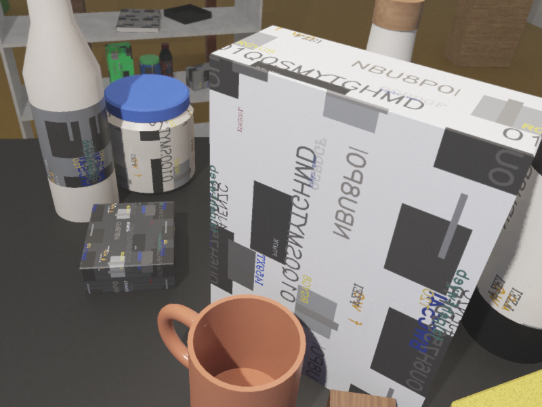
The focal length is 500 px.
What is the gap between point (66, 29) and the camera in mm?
382

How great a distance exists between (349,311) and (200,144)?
0.353 m

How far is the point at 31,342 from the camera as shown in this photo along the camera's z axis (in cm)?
36.4

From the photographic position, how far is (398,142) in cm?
22.7

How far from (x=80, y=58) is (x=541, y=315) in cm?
39.1

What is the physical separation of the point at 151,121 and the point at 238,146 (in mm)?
208

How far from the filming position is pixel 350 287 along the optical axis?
0.289m

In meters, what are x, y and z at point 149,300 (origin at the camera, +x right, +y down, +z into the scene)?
(-0.098, 0.078, 0.403)

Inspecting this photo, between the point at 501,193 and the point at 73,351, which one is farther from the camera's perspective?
the point at 73,351

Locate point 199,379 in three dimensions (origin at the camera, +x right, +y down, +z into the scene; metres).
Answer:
(-0.039, 0.095, 0.271)

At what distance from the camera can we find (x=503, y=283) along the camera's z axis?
1.158 ft

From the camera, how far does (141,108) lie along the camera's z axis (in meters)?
0.456

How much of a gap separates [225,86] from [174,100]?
221 millimetres

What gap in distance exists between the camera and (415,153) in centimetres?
22.5

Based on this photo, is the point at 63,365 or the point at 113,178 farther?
the point at 113,178

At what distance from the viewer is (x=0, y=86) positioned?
2500 millimetres

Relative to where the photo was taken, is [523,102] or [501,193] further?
[523,102]

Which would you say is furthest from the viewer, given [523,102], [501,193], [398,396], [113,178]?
[113,178]

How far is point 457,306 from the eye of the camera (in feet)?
0.835

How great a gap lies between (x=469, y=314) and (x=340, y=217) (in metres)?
0.192

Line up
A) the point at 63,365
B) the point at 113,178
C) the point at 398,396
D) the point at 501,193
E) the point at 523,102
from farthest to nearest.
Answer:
the point at 113,178 > the point at 63,365 > the point at 398,396 > the point at 523,102 > the point at 501,193

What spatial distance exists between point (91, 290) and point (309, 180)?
0.748 feet

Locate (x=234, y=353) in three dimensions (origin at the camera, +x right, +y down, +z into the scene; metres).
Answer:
(-0.025, 0.103, 0.343)
